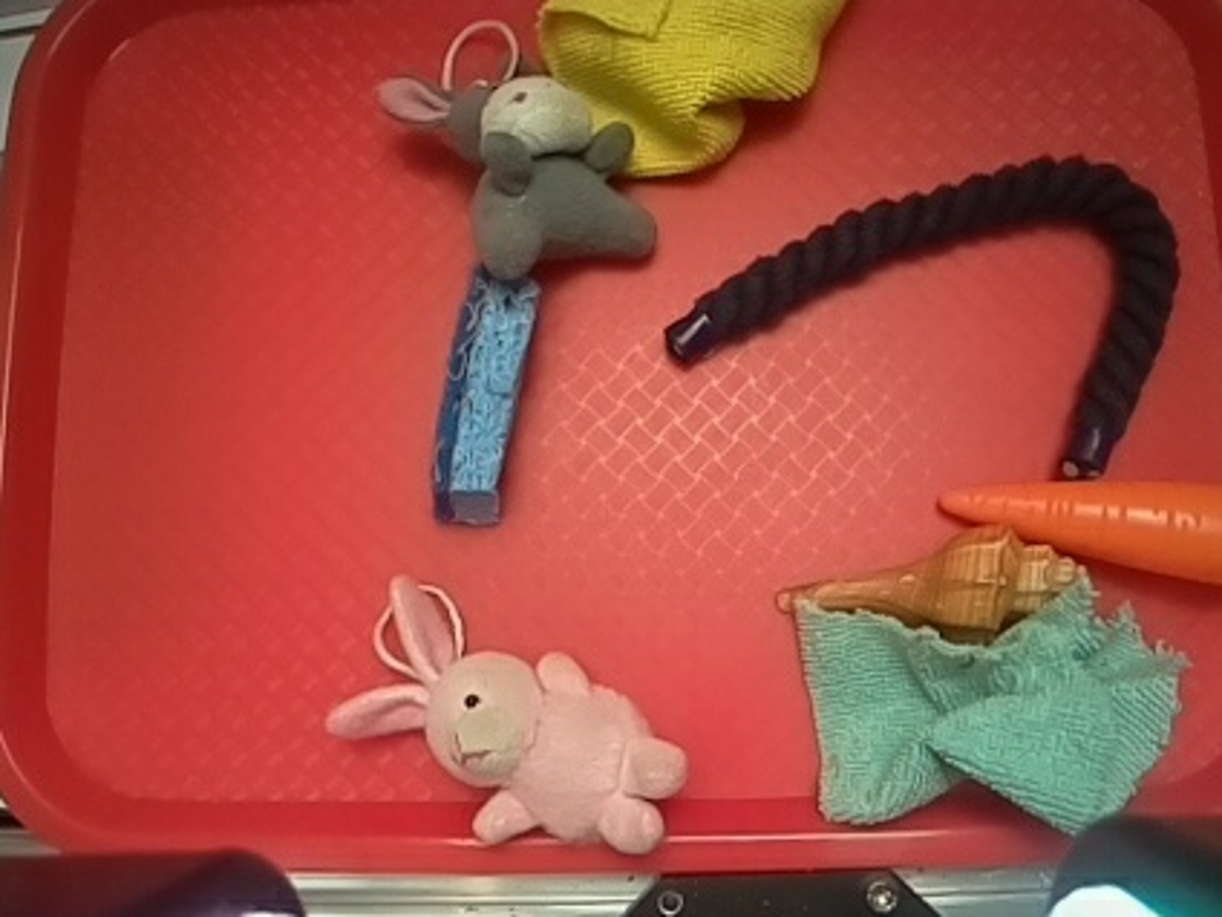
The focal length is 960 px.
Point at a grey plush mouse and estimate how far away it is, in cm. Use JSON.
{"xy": [549, 206], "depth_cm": 27.1}
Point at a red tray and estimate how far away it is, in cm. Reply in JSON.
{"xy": [234, 258], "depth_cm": 30.1}
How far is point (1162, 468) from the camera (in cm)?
28.9
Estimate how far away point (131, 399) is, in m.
0.298
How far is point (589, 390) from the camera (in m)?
0.295
